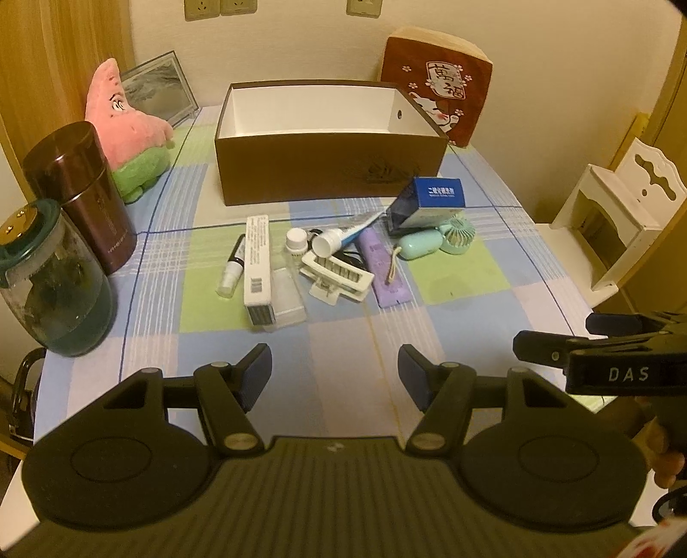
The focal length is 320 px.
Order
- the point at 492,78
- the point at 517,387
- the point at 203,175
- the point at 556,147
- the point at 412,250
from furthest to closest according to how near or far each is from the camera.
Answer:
the point at 556,147 → the point at 492,78 → the point at 203,175 → the point at 412,250 → the point at 517,387

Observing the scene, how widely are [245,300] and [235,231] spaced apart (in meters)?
0.183

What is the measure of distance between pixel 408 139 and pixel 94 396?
52.2 centimetres

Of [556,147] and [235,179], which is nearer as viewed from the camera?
[235,179]

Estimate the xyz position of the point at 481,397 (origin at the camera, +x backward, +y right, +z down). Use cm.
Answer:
(-8.6, 4.5, 3.8)

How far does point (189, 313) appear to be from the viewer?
34.7cm

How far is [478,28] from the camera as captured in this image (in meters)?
0.626

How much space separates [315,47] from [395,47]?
0.742 ft

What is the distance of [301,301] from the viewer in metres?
0.371

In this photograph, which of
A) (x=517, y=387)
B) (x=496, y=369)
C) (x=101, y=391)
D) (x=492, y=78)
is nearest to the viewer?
(x=517, y=387)

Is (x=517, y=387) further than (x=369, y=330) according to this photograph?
No

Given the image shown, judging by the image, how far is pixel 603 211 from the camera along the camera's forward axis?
86.7cm

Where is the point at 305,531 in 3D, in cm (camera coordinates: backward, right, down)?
(-3.8, -0.5, 4.1)

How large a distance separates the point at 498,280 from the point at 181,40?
2.702 feet

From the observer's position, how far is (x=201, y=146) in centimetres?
57.0

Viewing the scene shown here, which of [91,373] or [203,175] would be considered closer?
[91,373]

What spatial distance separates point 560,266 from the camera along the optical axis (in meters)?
0.454

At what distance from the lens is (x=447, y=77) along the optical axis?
1.786ft

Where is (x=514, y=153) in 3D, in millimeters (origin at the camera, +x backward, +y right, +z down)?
(-1004, 669, -446)

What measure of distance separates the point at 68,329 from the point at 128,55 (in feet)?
2.100

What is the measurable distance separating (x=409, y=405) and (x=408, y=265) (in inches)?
7.60

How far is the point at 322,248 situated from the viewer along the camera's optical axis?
37.4cm

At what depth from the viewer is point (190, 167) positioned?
20.62 inches
